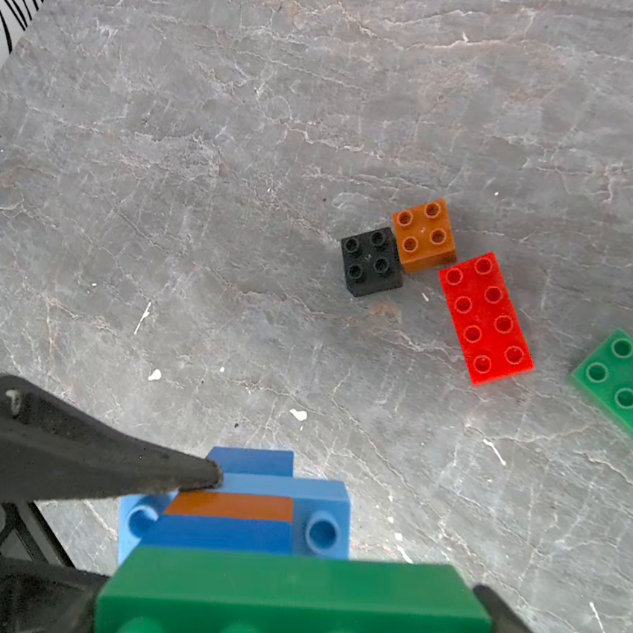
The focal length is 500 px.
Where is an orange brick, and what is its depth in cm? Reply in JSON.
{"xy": [422, 225], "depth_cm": 29.8}
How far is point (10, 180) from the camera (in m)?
0.477
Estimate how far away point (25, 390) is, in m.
0.155
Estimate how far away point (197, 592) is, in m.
0.084
